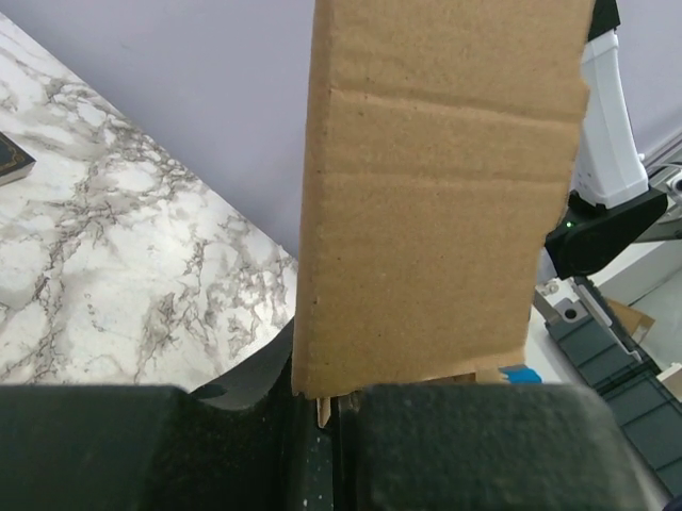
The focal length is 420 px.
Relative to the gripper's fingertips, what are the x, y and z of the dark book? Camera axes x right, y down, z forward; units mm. -311, -115, 252
